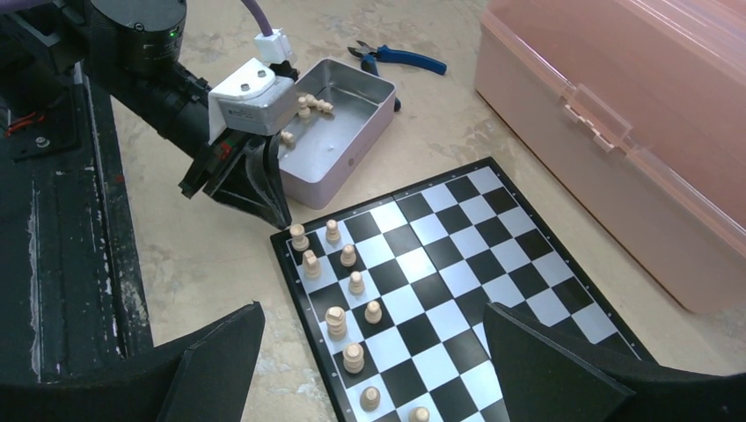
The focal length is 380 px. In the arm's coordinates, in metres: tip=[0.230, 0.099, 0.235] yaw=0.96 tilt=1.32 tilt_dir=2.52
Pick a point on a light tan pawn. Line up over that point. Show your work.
Light tan pawn: at (353, 360)
Spot straight below the gripper: (364, 387)
Gap right in the image ≈ -0.009 m
Gap up in the image ≈ 0.019 m
Image right, in the arm's axes = (cos(yaw), sin(yaw)) = (cos(0.96), sin(0.96)) = (0.574, 0.819)
Image up, in the arm's axes = (-sin(yaw), cos(yaw)) = (-0.819, 0.574)
Move = gap right * image right + gap up * image up = -0.009 * (0.574, 0.819) + 0.019 * (-0.819, 0.574) = (-0.021, 0.004) m
New position = tip + move = (0.230, 0.099) + (-0.021, 0.004) = (0.209, 0.103) m
Distance to move = sqrt((-0.021)^2 + 0.004^2) = 0.021 m
Already lined up (within 0.02 m)? 0.021 >= 0.02, so no
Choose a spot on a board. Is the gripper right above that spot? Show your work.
Board: at (459, 250)
Spot straight below the gripper: (364, 387)
Gap right in the image ≈ 0.099 m
Gap up in the image ≈ 0.140 m
Image right, in the arm's axes = (cos(yaw), sin(yaw)) = (cos(0.96), sin(0.96)) = (0.574, 0.819)
Image up, in the arm's axes = (-sin(yaw), cos(yaw)) = (-0.819, 0.574)
Move = gap right * image right + gap up * image up = 0.099 * (0.574, 0.819) + 0.140 * (-0.819, 0.574) = (-0.058, 0.161) m
New position = tip + move = (0.230, 0.099) + (-0.058, 0.161) = (0.172, 0.260) m
Distance to move = sqrt((-0.058)^2 + 0.161^2) = 0.171 m
Lined up (within 0.02 m)? 0.171 >= 0.02, so no
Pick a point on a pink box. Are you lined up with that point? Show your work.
Pink box: at (612, 75)
Spot straight below the gripper: (364, 387)
Gap right in the image ≈ 0.232 m
Gap up in the image ≈ 0.258 m
Image right, in the arm's axes = (cos(yaw), sin(yaw)) = (cos(0.96), sin(0.96)) = (0.574, 0.819)
Image up, in the arm's axes = (-sin(yaw), cos(yaw)) = (-0.819, 0.574)
Move = gap right * image right + gap up * image up = 0.232 * (0.574, 0.819) + 0.258 * (-0.819, 0.574) = (-0.078, 0.338) m
New position = tip + move = (0.230, 0.099) + (-0.078, 0.338) = (0.152, 0.437) m
Distance to move = sqrt((-0.078)^2 + 0.338^2) = 0.347 m
Lined up (within 0.02 m)? 0.347 >= 0.02, so no
